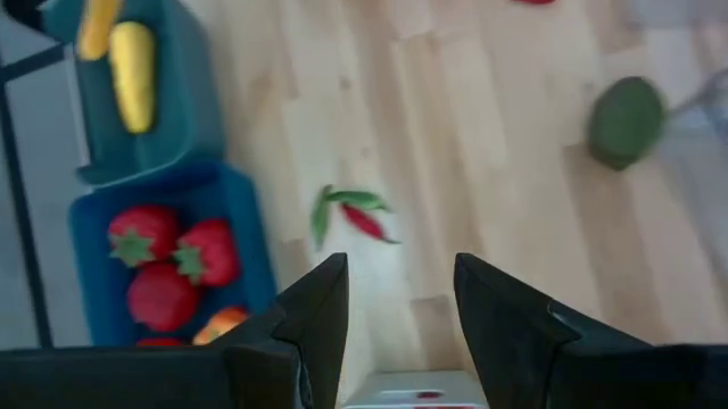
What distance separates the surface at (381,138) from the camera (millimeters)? About 378 mm
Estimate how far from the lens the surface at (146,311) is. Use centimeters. About 35.7 cm
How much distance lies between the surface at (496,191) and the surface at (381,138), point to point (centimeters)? About 12.5 cm
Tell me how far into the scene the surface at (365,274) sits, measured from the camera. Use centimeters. About 37.7 cm
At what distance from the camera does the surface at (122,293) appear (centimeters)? About 40.6 cm
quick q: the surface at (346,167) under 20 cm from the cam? No
